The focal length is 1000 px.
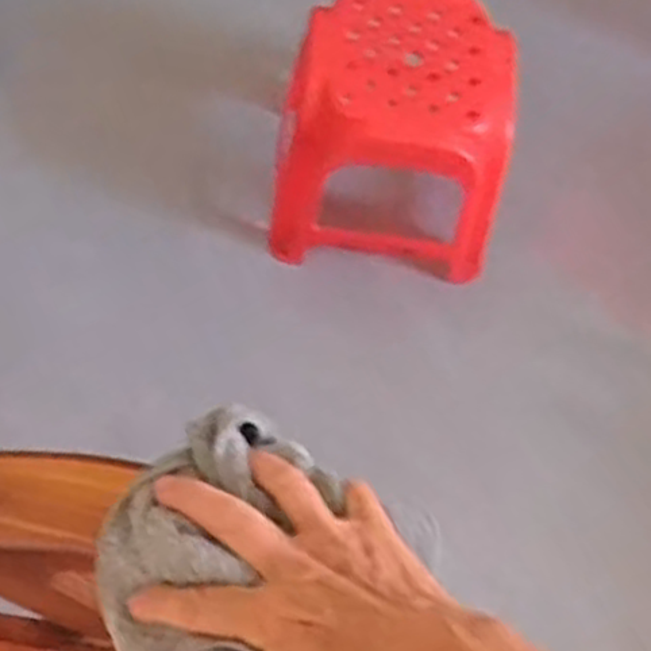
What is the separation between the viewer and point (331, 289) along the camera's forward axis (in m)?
1.301

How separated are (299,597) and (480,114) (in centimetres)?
83.6

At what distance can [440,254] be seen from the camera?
130.6 cm

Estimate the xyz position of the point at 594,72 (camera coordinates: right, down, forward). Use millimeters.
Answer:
(444, -417, 1663)

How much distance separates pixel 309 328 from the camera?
130.5cm

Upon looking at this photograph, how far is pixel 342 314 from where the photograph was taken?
1293 millimetres

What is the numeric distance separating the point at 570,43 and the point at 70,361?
0.976 meters

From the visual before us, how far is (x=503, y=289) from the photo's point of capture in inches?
54.56

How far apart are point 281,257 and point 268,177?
0.119m

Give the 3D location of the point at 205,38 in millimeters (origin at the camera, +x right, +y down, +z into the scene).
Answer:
(-201, -483, 1690)

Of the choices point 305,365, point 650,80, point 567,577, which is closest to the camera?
point 567,577

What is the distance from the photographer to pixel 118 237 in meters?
1.417

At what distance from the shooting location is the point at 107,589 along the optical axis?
46.9 cm

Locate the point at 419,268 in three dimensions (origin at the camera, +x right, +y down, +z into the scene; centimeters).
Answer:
(12.4, -7.5, 132.0)

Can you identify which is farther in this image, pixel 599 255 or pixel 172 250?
pixel 599 255

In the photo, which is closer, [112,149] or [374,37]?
[374,37]

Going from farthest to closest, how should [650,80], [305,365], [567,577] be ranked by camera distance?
[650,80] > [305,365] > [567,577]

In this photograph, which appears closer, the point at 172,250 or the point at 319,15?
the point at 319,15

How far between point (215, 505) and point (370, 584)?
0.079 metres

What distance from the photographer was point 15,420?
1.329 metres

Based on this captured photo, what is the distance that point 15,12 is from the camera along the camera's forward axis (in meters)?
1.617

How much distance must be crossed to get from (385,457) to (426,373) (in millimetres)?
118

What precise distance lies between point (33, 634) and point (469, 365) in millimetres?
698
